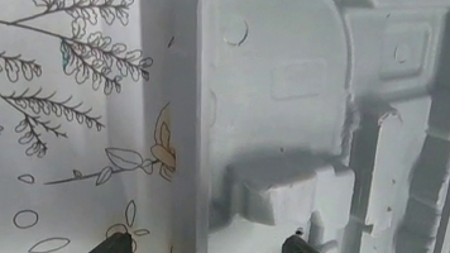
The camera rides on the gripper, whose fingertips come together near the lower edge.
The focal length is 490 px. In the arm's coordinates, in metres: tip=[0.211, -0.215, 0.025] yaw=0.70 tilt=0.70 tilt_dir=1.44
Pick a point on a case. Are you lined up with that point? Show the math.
Case: pixel (341, 71)
Going straight down, the gripper lands at: (203, 243)
Offset right in the picture ≈ 0.056 m
Offset up in the picture ≈ 0.045 m
Picture right, in the arm's axes = (cos(yaw), sin(yaw)) = (cos(0.70), sin(0.70)) = (0.765, 0.644)
Picture up, in the arm's axes = (-sin(yaw), cos(yaw)) = (-0.644, 0.765)
Move = offset right × picture right + offset up × picture up = 0.056 × (0.765, 0.644) + 0.045 × (-0.644, 0.765) = (0.014, 0.070) m
Target = tip + move = (0.211, -0.215) + (0.014, 0.070) = (0.225, -0.145) m
Distance to move = √(0.014² + 0.070²) = 0.071 m
Lined up (within 0.02 m)? 0.071 ≥ 0.02, so no
